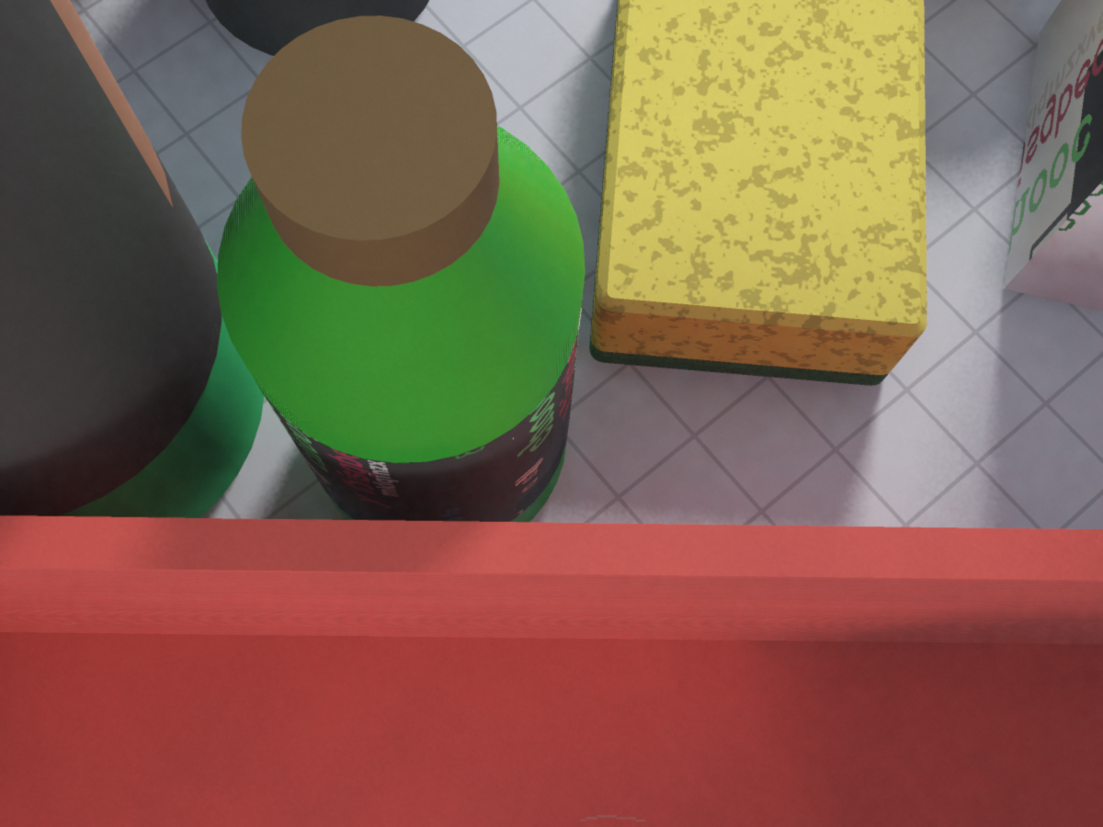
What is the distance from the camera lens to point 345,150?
0.143 metres

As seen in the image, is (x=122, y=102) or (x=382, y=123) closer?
(x=382, y=123)

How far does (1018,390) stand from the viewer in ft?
0.887

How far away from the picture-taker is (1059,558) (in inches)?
7.18

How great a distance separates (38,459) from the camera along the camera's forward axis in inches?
7.58

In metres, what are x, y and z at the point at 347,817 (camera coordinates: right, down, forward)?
(-0.039, 0.078, 0.238)

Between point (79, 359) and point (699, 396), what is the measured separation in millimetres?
135

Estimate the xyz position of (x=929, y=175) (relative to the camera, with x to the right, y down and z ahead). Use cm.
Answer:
(8.8, -5.6, 28.6)

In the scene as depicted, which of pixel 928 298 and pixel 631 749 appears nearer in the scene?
pixel 631 749

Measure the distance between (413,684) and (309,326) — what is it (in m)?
0.106

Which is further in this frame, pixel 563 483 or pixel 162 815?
pixel 563 483

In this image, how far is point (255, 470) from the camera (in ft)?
0.858

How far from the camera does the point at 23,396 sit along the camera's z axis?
174 mm

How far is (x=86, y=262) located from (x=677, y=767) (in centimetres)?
14.7

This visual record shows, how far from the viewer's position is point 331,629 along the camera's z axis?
0.240 metres

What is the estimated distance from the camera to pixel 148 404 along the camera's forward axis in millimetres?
206

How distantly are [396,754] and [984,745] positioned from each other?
11.7cm
